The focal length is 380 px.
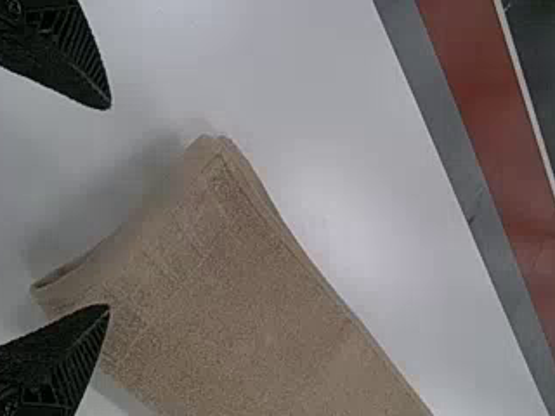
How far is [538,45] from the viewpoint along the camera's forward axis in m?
2.835

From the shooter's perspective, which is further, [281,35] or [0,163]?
[281,35]

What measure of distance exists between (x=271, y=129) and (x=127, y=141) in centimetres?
12.3

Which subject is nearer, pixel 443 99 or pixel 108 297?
pixel 108 297

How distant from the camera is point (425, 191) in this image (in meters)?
0.459

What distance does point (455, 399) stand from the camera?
49.7cm

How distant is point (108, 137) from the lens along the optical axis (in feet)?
0.801

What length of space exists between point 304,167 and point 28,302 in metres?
0.237

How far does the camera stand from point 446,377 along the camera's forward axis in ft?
1.599

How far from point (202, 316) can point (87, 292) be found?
0.089 m

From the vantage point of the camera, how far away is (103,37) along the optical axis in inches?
9.52

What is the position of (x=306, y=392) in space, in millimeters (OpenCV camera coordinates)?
(26, 173, 353)

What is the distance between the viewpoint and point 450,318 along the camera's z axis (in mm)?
492

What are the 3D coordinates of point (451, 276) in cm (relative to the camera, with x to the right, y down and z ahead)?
(22.4, 8.8, 49.3)

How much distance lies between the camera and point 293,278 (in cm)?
33.9

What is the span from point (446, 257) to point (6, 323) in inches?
18.25

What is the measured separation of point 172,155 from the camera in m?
0.271

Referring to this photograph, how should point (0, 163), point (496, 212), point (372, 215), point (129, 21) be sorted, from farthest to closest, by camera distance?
point (496, 212)
point (372, 215)
point (129, 21)
point (0, 163)

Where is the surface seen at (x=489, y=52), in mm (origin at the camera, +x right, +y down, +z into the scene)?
(1310, -961, 2359)

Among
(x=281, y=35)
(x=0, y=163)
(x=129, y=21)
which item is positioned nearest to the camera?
(x=0, y=163)

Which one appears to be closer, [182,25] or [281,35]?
[182,25]

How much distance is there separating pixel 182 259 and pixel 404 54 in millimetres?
1840

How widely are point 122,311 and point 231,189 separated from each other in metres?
0.121
